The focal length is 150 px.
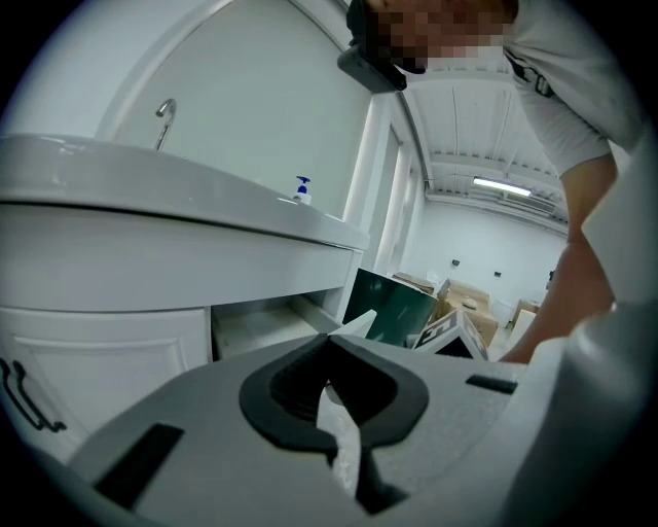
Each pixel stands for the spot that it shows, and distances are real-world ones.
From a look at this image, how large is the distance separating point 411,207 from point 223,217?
3.234 meters

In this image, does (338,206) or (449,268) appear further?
(449,268)

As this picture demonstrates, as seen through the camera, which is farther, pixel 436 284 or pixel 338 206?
pixel 436 284

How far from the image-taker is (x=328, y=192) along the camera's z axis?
1.152 metres

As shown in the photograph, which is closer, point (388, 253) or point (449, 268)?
point (388, 253)

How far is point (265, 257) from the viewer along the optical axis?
200 millimetres

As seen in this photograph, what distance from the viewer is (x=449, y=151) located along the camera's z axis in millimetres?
2137

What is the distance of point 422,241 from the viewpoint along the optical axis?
3.696 m

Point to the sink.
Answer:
[154,206]

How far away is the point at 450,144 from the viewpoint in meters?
1.945

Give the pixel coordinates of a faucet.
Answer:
(165, 108)

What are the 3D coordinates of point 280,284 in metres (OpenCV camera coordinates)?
(-0.074, 0.037, 0.234)

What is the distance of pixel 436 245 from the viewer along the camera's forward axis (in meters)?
3.507

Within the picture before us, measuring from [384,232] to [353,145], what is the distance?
1338 millimetres

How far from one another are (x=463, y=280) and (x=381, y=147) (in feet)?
12.368

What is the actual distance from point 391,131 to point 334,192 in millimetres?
1446

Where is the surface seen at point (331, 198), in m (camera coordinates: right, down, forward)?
(0.031, -0.512, 1.200)

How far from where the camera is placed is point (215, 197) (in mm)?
123

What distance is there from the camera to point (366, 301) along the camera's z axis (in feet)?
1.860
